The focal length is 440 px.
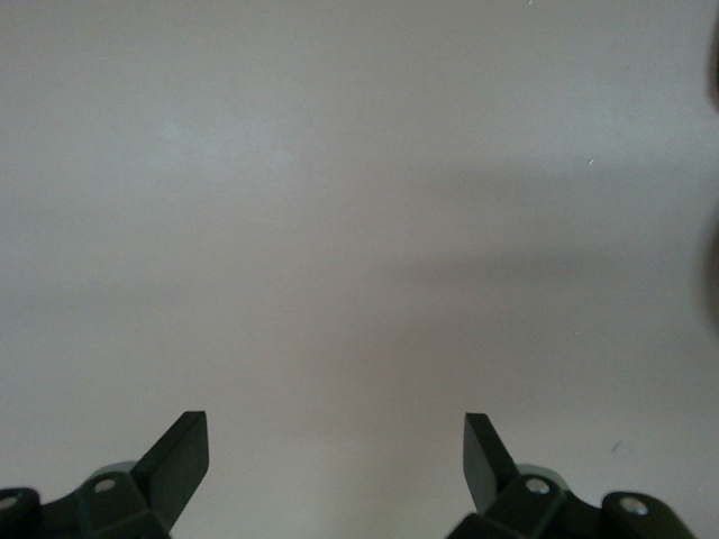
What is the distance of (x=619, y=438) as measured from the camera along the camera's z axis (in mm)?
572

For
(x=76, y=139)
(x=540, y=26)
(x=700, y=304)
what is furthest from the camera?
(x=700, y=304)

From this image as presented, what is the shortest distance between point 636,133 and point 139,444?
724 mm

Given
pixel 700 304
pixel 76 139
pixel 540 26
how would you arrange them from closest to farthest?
pixel 540 26 → pixel 76 139 → pixel 700 304

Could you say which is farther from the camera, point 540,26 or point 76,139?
point 76,139

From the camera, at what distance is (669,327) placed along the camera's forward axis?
1.748 ft

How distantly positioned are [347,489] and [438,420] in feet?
0.530

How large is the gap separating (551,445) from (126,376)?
22.18 inches

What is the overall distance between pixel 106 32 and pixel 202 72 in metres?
0.108

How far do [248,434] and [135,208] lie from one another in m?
0.319

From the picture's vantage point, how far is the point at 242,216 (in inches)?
19.83

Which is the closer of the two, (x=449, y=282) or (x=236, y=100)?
(x=236, y=100)

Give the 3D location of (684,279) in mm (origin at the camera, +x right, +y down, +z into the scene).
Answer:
(386, 5, 518)

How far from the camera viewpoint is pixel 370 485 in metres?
0.595

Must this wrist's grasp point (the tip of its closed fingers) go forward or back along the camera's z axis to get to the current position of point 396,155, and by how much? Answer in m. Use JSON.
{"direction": "forward", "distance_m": 0.320}

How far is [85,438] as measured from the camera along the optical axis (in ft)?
1.906

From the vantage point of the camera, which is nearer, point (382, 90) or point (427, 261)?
point (382, 90)

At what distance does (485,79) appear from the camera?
465 millimetres

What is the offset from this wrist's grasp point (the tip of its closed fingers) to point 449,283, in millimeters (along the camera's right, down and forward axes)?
(114, -51, 356)

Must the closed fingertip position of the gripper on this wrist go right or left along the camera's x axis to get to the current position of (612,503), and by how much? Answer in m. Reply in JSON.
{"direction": "right", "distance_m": 0.066}

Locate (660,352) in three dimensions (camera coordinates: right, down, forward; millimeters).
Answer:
(372, 97, 541)

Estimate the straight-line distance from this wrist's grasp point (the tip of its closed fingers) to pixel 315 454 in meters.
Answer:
0.459

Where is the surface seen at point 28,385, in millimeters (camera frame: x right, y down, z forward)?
(-436, 145, 563)

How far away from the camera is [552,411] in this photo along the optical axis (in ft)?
1.847

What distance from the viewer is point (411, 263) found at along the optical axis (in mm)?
515

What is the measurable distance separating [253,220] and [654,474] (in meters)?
0.624

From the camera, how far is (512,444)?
22.66 inches
